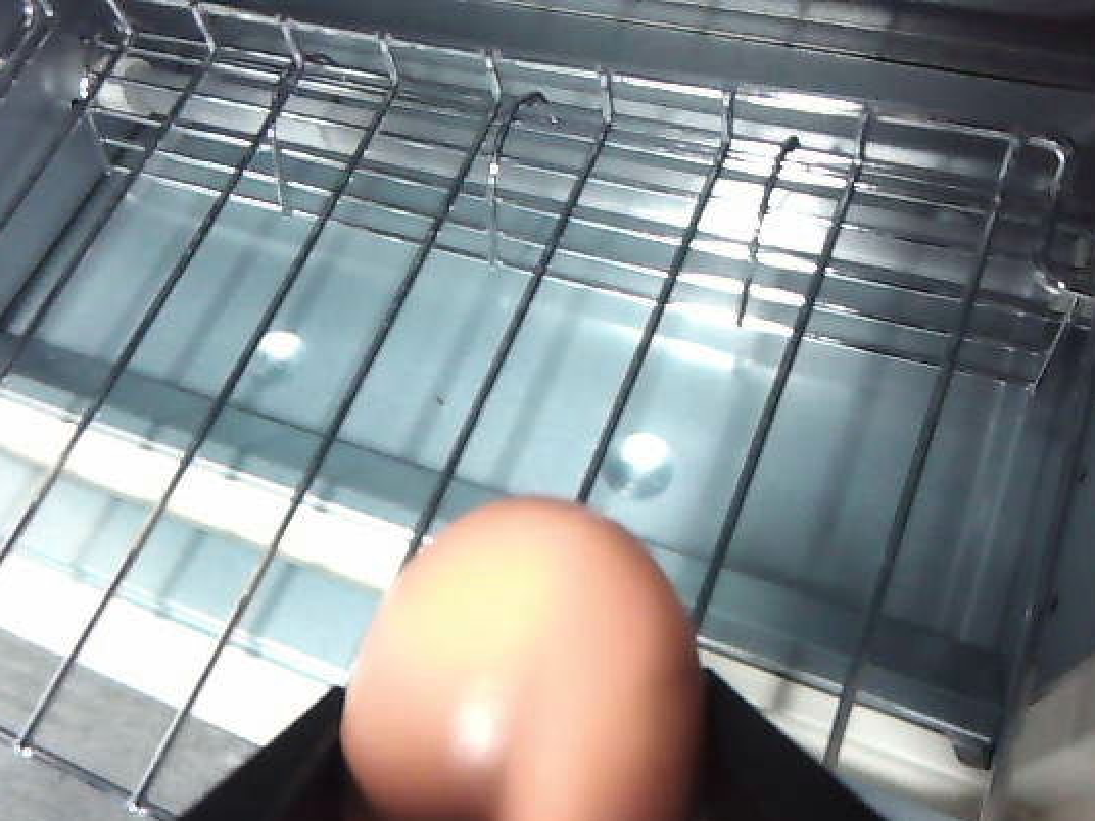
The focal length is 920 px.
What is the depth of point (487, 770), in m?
0.083
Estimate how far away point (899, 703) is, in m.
0.163
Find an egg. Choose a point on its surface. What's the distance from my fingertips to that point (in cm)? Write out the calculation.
Where the fingertips would meet: at (526, 708), depth: about 12.3 cm
Egg: at (524, 730), depth: about 8.4 cm
Ahead = object depth - fingertip depth = 8.4 - 12.3 = -3.9 cm
Right of the fingertips: about -0.1 cm
Down from the fingertips: about -0.8 cm
Distance = sqrt(ahead^2 + right^2 + down^2) = sqrt((-3.9)^2 + (-0.1)^2 + (-0.8)^2) = 4.0 cm
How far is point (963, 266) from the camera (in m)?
0.220
